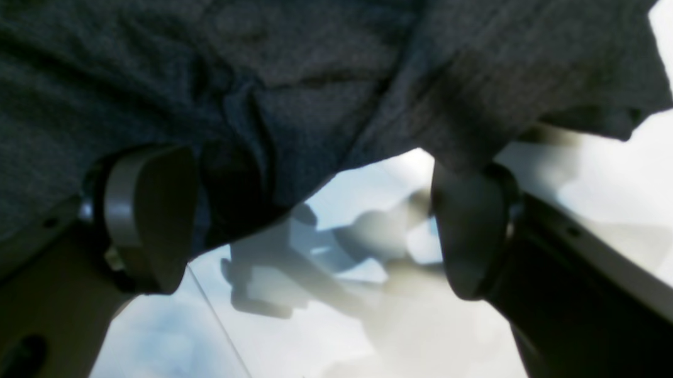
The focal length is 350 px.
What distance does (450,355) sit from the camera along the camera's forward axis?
148 millimetres

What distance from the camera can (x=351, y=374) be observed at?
0.532ft

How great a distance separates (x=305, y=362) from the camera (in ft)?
0.543

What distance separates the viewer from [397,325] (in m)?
0.149

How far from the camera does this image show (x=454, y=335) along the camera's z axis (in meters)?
0.145

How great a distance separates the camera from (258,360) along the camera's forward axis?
0.172 metres

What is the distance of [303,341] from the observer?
162mm
